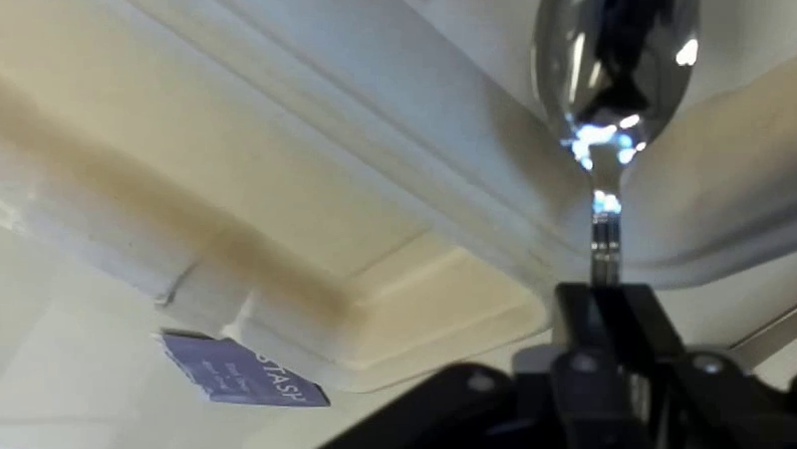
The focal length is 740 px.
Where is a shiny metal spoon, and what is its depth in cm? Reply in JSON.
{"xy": [615, 34], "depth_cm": 15.7}
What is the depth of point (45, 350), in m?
0.437
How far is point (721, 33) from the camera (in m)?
0.179
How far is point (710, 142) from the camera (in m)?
0.195
